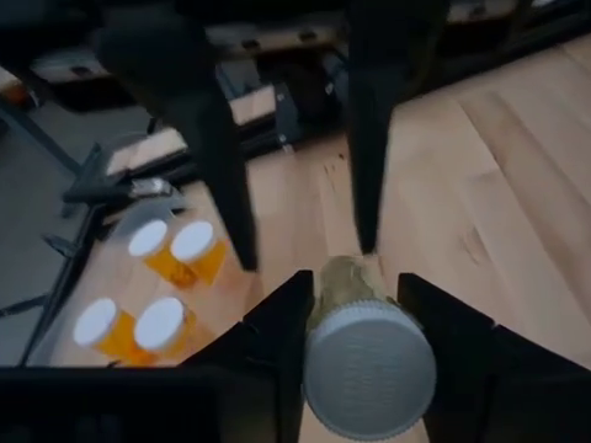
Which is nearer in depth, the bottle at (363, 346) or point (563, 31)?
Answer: bottle at (363, 346)
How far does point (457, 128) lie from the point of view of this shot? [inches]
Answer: 17.4
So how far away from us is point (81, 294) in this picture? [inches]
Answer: 20.5
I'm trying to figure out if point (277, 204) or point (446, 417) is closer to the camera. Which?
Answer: point (446, 417)
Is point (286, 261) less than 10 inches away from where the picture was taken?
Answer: no
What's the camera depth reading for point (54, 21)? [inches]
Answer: 4.7
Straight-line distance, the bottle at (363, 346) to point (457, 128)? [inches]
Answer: 16.8
